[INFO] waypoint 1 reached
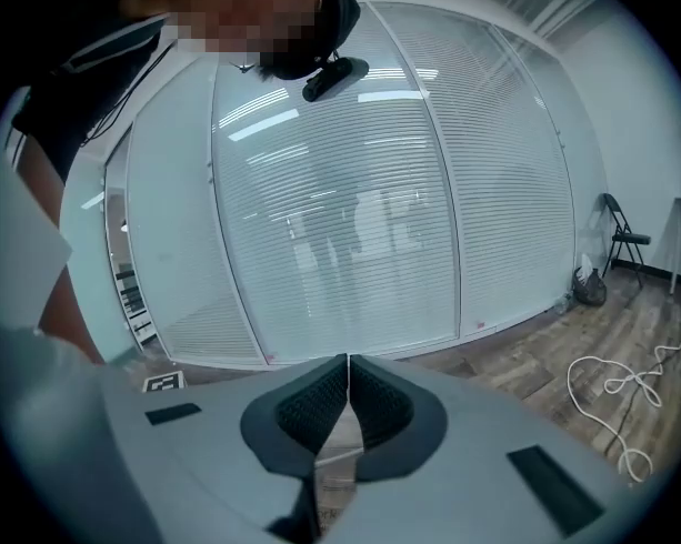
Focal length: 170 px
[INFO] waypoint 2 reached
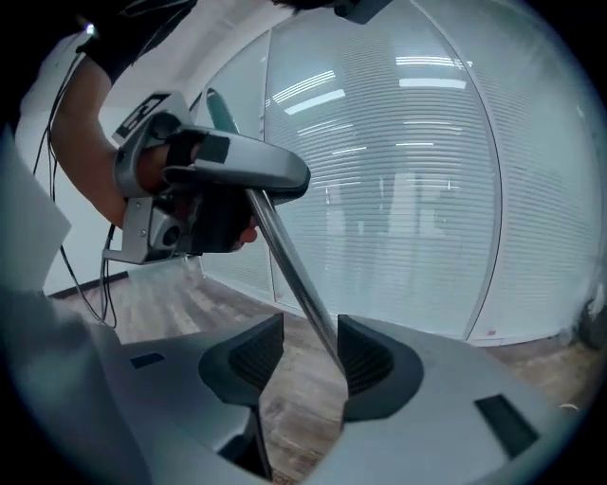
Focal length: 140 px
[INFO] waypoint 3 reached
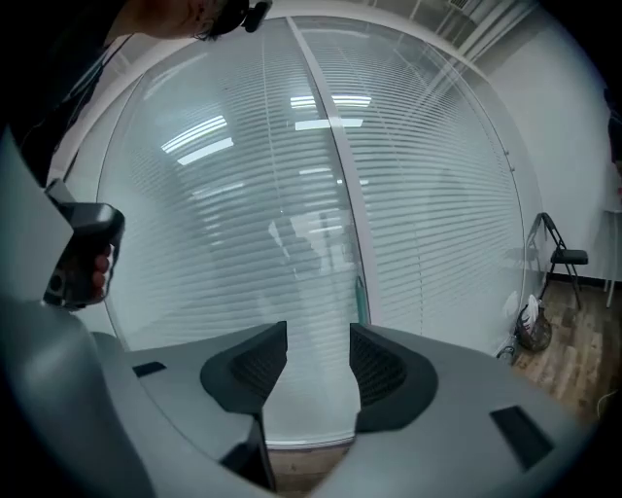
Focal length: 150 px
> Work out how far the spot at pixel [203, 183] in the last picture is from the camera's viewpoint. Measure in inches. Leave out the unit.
11.6
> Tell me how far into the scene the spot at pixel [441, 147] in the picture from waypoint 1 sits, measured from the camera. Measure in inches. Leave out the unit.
21.5
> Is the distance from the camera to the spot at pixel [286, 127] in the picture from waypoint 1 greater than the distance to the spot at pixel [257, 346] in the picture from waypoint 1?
nope
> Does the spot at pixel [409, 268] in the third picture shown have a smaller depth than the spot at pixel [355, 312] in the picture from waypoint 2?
yep
